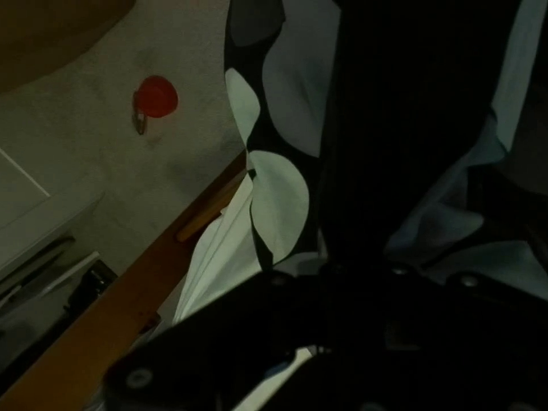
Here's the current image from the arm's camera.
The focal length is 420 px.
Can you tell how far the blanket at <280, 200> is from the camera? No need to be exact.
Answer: It's 32 cm away.
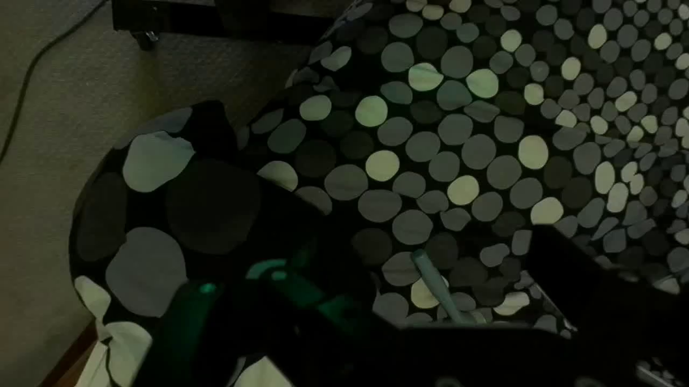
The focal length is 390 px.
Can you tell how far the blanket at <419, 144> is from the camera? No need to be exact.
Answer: It's 53 cm away.
